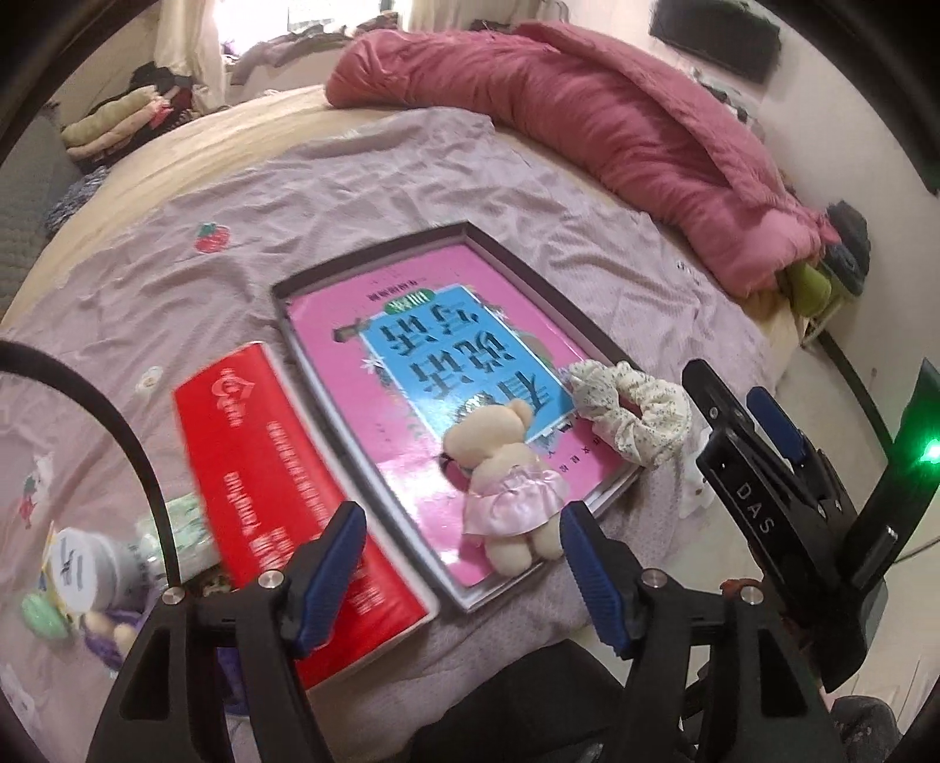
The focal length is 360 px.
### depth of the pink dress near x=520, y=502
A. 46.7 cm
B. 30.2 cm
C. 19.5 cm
C. 19.5 cm

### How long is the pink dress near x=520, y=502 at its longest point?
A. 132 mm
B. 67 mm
B. 67 mm

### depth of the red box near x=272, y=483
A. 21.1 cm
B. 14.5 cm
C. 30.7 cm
B. 14.5 cm

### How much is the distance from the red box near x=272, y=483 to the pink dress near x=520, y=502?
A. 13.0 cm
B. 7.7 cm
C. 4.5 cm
A. 13.0 cm

